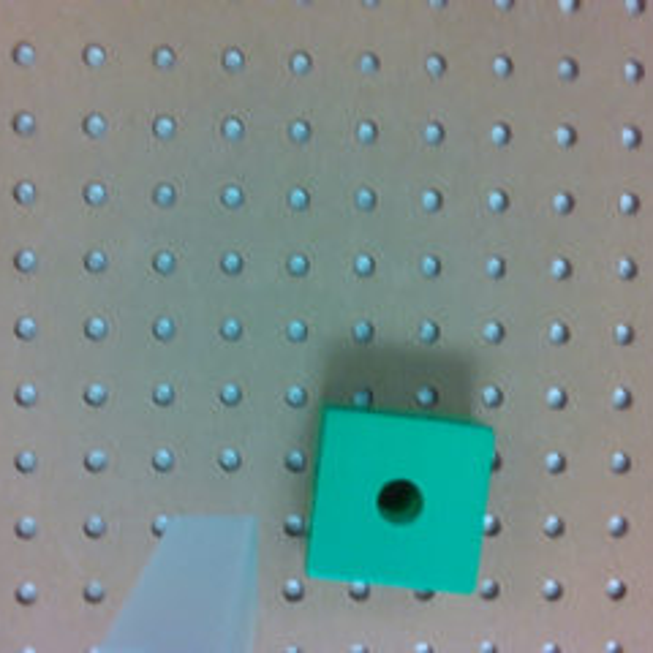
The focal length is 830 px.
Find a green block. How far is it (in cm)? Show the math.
Pixel: (401, 477)
Edge pixels: (312, 490), (486, 508)
Apparent size = √((486 − 312)² + (508 − 490)²) = 175 px
True size ≈ 6.1 cm
Depth = focal length × true size ÷ apparent size = 830 × 6.1 ÷ 175 = 28.9 cm
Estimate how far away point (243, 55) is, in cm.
31.0
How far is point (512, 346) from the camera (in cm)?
32.1
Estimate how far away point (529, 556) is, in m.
0.327
